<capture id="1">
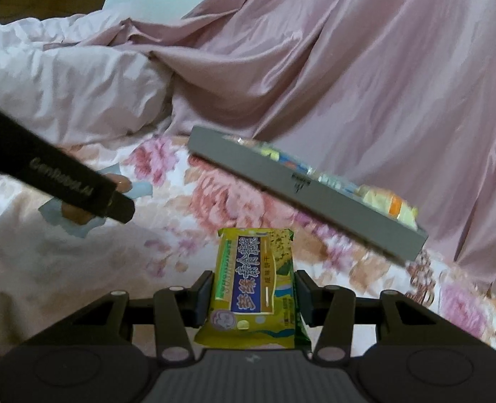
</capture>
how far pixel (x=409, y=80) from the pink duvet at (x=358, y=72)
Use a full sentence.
As the crow flies, pixel (x=409, y=80) to the pink duvet at (x=358, y=72) is 13.6 cm.

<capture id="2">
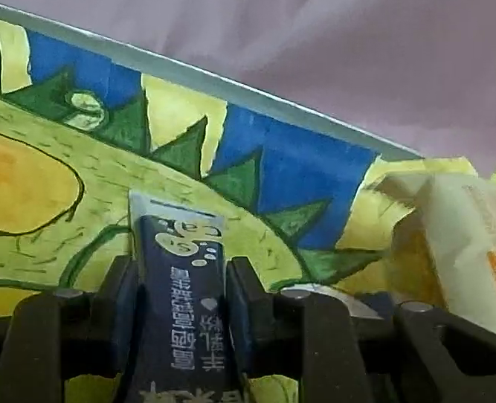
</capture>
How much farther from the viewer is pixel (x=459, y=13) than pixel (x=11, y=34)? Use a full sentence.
Pixel (x=459, y=13) is farther from the camera than pixel (x=11, y=34) by 8.3 cm.

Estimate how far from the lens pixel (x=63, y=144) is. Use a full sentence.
Relative to the camera, pixel (x=63, y=144) sits at a depth of 25.7 cm.

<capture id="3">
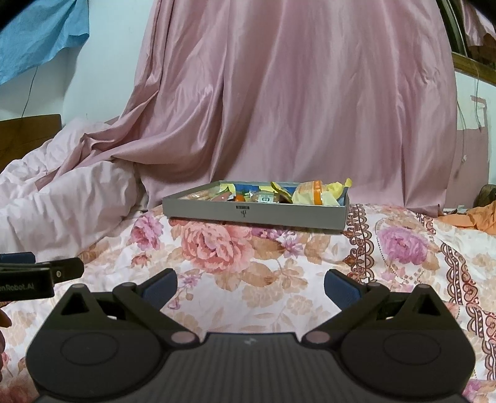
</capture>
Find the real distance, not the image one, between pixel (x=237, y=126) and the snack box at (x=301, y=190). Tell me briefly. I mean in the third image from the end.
Straight-line distance, pixel (x=237, y=126) to the snack box at (x=301, y=190): 32.2 cm.

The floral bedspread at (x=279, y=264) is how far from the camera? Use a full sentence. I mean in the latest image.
The distance from the camera to the floral bedspread at (x=279, y=264) is 36.8 cm.

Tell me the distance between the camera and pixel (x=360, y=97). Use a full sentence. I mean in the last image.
The range from the camera to pixel (x=360, y=97) is 52.6 cm.

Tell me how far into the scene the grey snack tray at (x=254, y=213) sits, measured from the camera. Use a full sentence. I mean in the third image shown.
Measured from the camera, the grey snack tray at (x=254, y=213) is 36.8 cm away.

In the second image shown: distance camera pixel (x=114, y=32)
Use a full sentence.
Looking through the camera, pixel (x=114, y=32) is about 36.3 cm away.

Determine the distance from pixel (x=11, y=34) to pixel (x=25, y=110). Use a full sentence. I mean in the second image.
Pixel (x=11, y=34) and pixel (x=25, y=110) are 5.9 cm apart.

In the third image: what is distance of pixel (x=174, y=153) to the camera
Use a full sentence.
Relative to the camera, pixel (x=174, y=153) sits at a depth of 54.1 cm.

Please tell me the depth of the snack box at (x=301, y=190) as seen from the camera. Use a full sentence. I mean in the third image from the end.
Measured from the camera, the snack box at (x=301, y=190) is 30.4 cm away.

